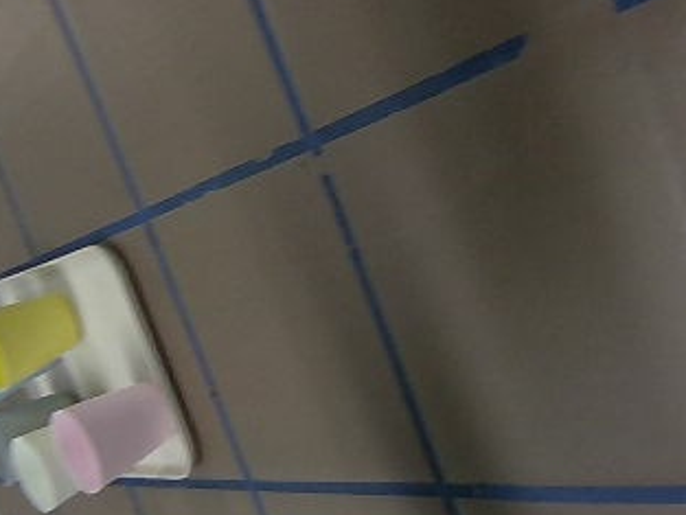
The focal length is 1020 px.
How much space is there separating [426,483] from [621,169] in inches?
11.18

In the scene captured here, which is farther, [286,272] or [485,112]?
[286,272]

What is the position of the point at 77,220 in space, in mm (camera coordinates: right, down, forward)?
(-234, -33, 909)

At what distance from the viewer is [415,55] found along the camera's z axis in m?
0.540

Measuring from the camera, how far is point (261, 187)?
26.96 inches

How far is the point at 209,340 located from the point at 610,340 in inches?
15.21

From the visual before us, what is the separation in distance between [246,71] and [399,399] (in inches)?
9.16

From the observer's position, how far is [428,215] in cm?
57.6

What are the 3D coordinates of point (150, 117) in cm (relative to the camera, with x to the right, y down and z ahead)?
(-14.2, -10.4, 75.8)

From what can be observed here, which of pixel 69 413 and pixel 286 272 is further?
pixel 69 413

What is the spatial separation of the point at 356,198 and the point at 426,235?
0.058 m

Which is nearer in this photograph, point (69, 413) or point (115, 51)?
point (115, 51)

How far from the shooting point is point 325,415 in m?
0.728

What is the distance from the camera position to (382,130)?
0.579m

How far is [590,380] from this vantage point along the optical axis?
0.530 m

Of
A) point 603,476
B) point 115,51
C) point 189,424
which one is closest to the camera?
point 603,476

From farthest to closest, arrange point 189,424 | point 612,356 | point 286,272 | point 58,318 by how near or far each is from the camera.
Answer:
point 58,318
point 189,424
point 286,272
point 612,356

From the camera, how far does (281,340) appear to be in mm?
734

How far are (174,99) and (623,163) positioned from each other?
36.7cm

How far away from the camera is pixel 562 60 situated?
1.548ft

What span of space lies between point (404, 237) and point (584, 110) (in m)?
0.157

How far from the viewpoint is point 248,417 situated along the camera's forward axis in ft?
2.649

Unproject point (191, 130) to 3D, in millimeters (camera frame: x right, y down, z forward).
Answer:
(-107, -90, 724)
